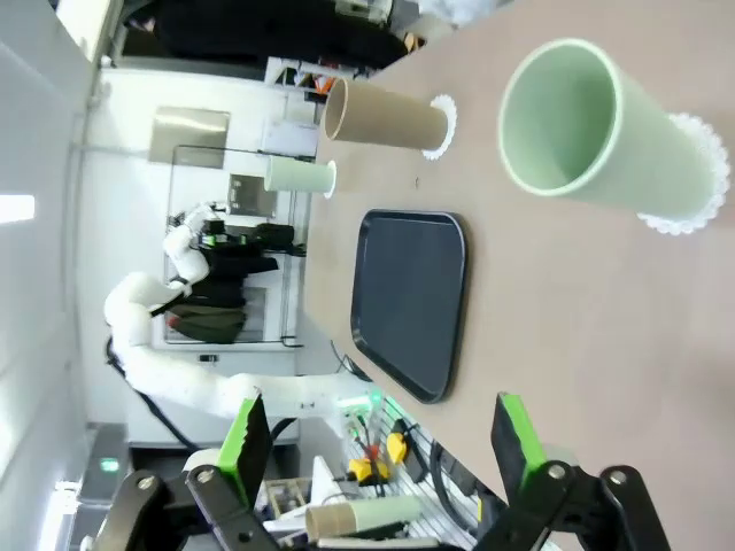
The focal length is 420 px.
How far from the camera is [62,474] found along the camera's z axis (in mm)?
2749

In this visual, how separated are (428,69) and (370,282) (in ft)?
1.283

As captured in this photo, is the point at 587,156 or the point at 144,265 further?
the point at 144,265

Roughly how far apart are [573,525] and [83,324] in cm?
463.5

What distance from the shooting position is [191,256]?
1212 mm

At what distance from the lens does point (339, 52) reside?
87.21 inches

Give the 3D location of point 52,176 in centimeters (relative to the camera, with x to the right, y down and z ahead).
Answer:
(-272.8, -93.3, 271.5)

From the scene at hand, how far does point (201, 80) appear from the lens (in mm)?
3693

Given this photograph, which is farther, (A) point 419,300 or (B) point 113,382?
(B) point 113,382

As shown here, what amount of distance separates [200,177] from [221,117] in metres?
0.651

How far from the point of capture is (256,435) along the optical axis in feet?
0.400

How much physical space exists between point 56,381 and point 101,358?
2.420 feet

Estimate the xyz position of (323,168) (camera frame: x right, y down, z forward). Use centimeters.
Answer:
(-12.1, -28.6, 98.2)

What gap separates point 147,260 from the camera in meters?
3.760

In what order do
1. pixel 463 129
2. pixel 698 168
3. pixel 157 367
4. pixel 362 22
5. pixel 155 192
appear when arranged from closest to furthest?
pixel 698 168 → pixel 463 129 → pixel 157 367 → pixel 362 22 → pixel 155 192

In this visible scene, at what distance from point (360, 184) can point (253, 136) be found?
11.873 ft

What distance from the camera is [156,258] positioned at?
149.43 inches

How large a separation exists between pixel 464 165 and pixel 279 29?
6.485ft

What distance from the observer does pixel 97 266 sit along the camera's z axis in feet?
11.695

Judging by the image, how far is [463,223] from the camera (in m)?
0.521

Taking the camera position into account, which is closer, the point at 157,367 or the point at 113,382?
the point at 157,367

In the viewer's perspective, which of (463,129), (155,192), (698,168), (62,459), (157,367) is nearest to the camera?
(698,168)

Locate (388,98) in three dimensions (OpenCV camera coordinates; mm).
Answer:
(20, -243, 503)
